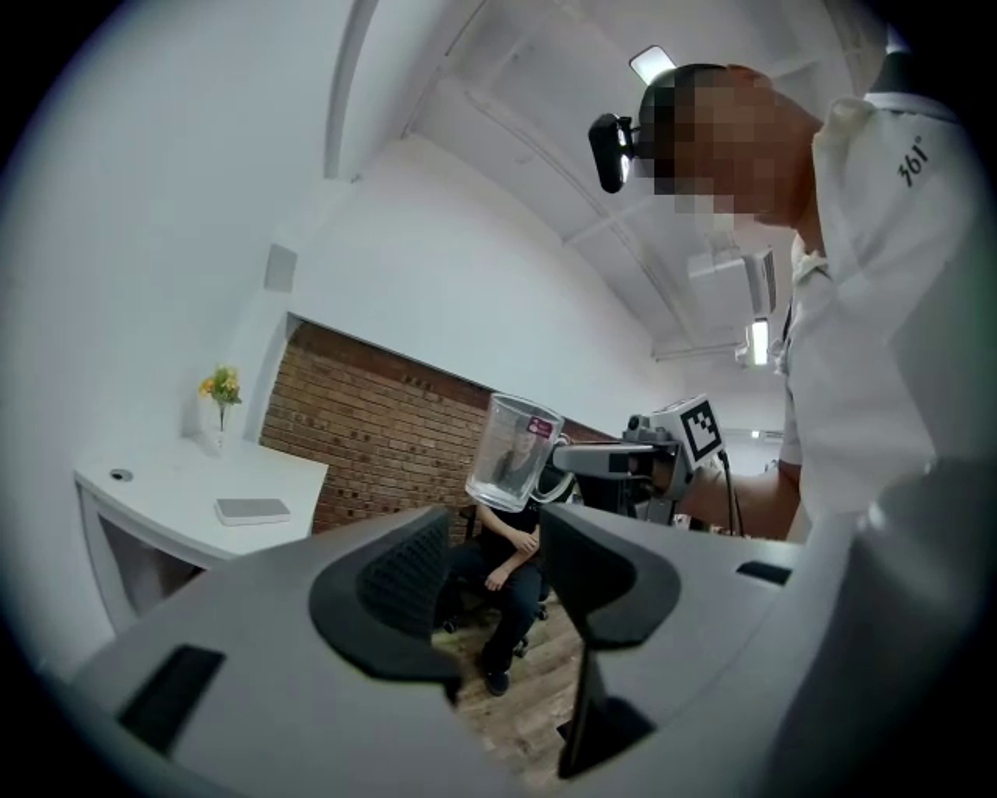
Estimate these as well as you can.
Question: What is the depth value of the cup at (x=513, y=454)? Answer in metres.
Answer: Roughly 0.208 m from the viewpoint.

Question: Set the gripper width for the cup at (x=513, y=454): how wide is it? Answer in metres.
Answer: 0.064 m, roughly.

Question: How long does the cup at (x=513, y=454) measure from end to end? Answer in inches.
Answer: Looks like 4.1 in.

